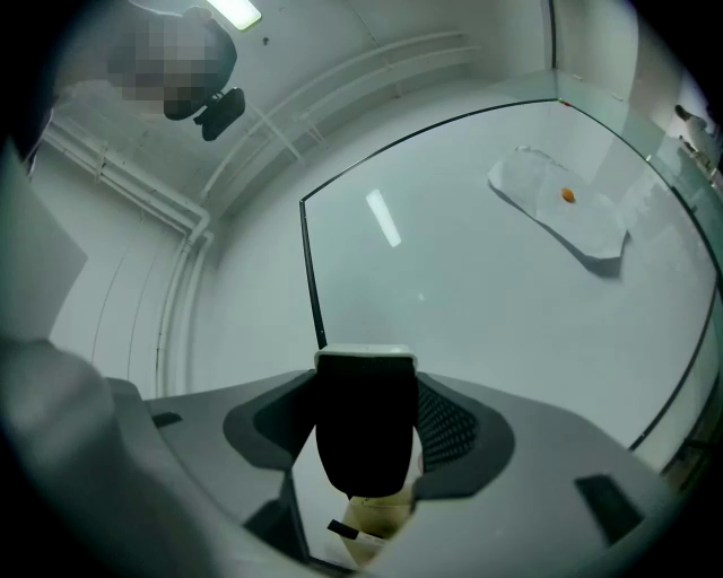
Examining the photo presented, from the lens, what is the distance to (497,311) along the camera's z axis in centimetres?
20.1

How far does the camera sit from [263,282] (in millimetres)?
1044

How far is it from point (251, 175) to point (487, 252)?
243.4cm

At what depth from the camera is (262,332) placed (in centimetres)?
89.3

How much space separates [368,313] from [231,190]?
2501mm

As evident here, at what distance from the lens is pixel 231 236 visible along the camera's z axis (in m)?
1.787

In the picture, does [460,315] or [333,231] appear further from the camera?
[333,231]

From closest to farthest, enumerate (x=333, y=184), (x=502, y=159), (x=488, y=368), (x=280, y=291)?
(x=488, y=368), (x=502, y=159), (x=333, y=184), (x=280, y=291)

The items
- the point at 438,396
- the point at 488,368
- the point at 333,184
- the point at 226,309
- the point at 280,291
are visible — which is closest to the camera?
the point at 438,396

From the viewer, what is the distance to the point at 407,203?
330 mm

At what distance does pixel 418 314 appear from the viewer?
0.822 feet

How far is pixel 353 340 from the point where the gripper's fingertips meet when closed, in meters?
0.180

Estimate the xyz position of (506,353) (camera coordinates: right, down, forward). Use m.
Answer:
(0.190, 0.087, 0.179)

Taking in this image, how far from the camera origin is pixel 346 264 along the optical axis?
0.344 metres

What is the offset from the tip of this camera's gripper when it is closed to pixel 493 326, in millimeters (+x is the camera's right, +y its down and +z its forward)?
(185, 0, 92)

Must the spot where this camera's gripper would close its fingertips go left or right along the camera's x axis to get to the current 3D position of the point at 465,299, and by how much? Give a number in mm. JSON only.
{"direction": "right", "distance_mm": 156}

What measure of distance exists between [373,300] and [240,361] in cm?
113.1

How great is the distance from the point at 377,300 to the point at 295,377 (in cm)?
22.0

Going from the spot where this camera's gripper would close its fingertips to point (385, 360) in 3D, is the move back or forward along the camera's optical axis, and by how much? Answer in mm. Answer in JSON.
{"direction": "back", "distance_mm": 20}

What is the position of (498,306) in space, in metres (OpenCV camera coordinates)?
(0.190, 0.026, 0.203)

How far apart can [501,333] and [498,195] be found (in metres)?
0.251

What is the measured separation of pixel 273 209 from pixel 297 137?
0.942 metres

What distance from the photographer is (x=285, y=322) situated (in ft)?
2.724

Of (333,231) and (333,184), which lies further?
(333,184)

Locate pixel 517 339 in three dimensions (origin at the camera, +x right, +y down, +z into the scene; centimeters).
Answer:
(20.7, 6.9, 17.7)

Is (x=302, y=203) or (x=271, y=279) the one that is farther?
(x=271, y=279)

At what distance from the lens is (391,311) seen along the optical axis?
0.271 m
